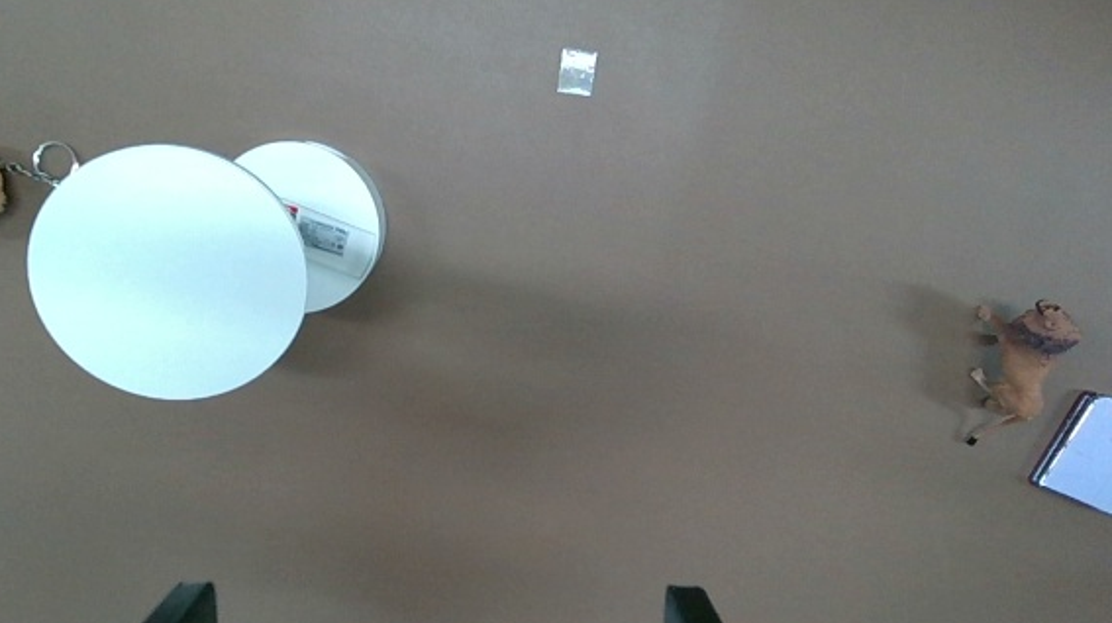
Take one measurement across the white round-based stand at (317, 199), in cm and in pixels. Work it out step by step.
Real size ≈ 10.6 cm
Opposite edges: (290, 142), (358, 285)
Apparent size = √((358 - 290)² + (285 - 142)²) = 158 px
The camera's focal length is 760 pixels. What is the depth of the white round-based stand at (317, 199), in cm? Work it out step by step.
Depth = focal length · real size / apparent size = 760 · 10.6 / 158 = 51.0 cm
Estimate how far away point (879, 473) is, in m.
0.61
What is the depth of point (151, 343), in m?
0.34
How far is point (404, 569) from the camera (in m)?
0.61
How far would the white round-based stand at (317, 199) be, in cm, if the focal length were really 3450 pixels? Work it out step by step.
Depth = focal length · real size / apparent size = 3450 · 10.6 / 158 = 231.5 cm
